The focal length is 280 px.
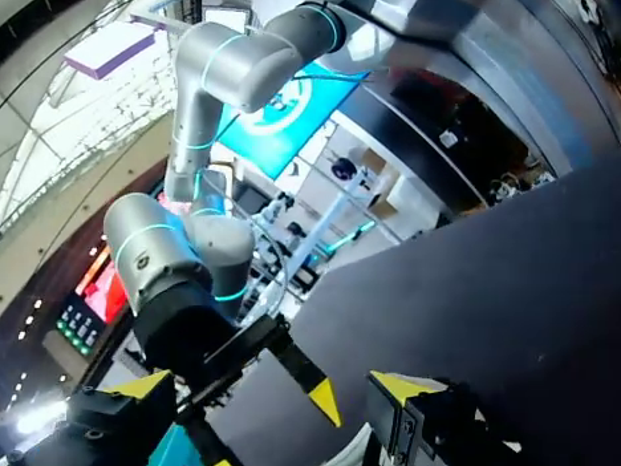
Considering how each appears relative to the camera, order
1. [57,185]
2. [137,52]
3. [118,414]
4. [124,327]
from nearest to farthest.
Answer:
[118,414], [137,52], [57,185], [124,327]

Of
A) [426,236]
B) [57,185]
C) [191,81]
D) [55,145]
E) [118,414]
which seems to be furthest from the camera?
[57,185]

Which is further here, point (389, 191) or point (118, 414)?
point (389, 191)

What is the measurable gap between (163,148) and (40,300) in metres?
4.626

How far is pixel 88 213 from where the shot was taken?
14.924 ft

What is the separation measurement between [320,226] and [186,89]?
7.049ft

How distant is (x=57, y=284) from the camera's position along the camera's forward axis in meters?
4.368

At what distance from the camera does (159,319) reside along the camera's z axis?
0.536 ft

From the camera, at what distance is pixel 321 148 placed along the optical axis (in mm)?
3698

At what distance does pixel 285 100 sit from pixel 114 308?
6.338m

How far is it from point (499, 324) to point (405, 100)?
5.952 feet

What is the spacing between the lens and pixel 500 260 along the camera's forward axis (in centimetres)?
28.0

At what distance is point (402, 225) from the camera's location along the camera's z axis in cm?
212.0

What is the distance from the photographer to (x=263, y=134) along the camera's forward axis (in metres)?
1.434

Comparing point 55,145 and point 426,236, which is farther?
point 55,145

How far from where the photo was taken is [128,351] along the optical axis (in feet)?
18.327

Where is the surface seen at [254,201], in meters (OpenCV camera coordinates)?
(-1.100, -0.641, 5.464)

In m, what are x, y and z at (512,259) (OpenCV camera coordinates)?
(0.235, 0.021, 0.262)

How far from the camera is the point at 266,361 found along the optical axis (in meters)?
0.876

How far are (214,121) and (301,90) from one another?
111.0cm

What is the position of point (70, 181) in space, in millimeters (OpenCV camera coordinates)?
(-4939, -1318, 4272)

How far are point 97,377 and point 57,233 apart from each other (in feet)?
12.584

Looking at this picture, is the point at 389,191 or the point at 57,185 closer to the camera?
the point at 389,191
